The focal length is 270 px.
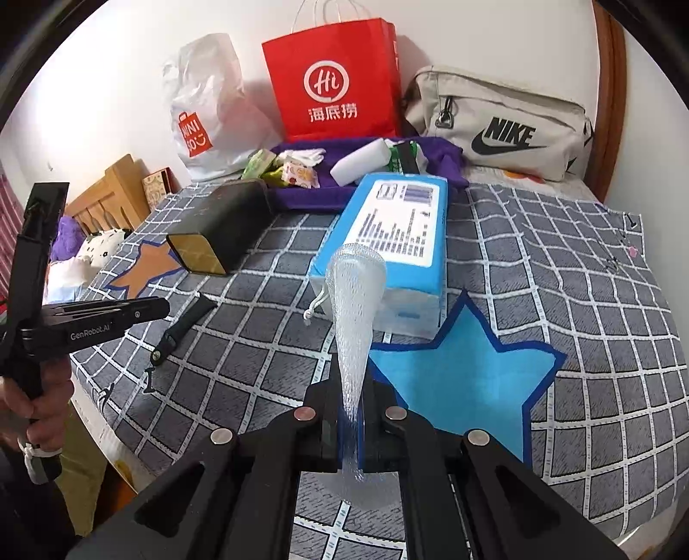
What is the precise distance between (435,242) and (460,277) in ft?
0.217

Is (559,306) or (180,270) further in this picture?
(180,270)

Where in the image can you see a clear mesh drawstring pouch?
(355,302)

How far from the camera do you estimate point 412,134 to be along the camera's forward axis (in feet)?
1.449

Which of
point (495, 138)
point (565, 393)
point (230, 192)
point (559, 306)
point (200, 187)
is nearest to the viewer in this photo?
point (565, 393)

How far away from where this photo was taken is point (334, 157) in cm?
44.2

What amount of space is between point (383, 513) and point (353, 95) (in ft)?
1.775

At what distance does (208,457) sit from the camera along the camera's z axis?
5.4cm

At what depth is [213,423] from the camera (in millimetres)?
166

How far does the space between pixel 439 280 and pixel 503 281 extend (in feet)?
0.322

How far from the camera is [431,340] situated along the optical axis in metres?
0.189

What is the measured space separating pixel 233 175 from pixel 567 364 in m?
0.615

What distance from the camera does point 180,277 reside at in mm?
286

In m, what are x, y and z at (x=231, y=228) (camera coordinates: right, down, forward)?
(-0.129, -0.071, 0.264)

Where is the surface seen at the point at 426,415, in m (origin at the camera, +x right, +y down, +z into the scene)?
(0.049, 0.078, 0.152)

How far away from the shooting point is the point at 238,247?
0.925 ft

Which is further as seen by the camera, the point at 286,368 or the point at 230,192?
the point at 230,192

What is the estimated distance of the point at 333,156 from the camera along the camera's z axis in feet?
1.454
